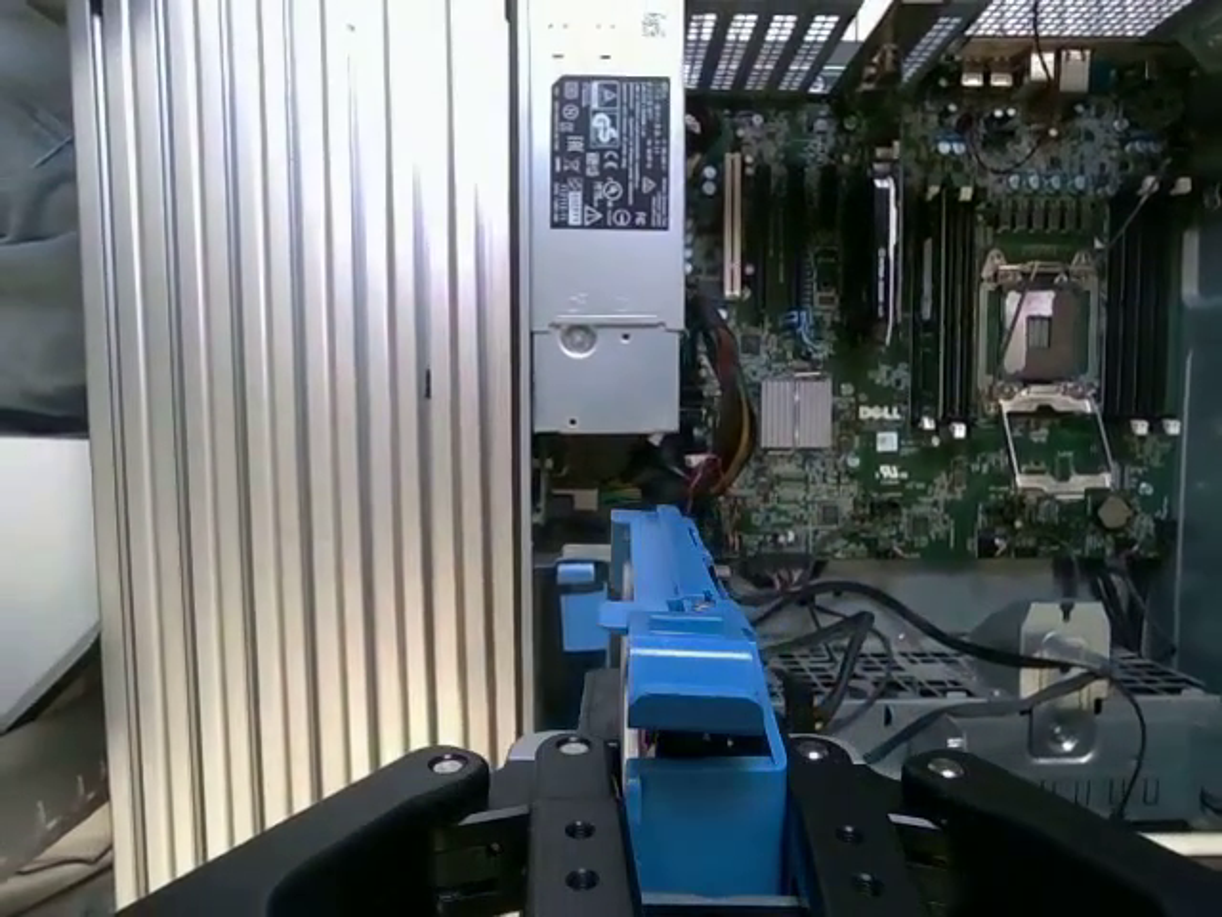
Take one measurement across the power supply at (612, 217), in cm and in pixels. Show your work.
Real size ~ 7.0 cm
Opposite edges: (521, 218), (683, 217)
Apparent size = sqrt((683 - 521)**2 + (218 - 217)**2) = 162 px
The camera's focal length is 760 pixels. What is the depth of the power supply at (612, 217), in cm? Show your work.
Distance from the camera = focal length * real size / apparent size = 760 * 7.0 / 162 = 32.8 cm
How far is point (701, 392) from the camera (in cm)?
45.0
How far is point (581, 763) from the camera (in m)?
0.107
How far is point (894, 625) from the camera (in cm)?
50.0
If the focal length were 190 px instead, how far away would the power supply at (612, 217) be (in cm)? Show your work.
Distance from the camera = focal length * real size / apparent size = 190 * 7.0 / 162 = 8.2 cm
